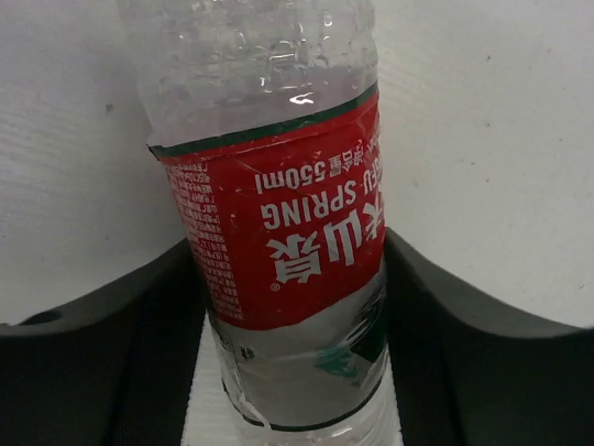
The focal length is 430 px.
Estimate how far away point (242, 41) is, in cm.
9.7
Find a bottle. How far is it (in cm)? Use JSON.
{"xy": [248, 14], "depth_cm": 9.9}
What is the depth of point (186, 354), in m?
0.120
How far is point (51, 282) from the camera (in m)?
0.142
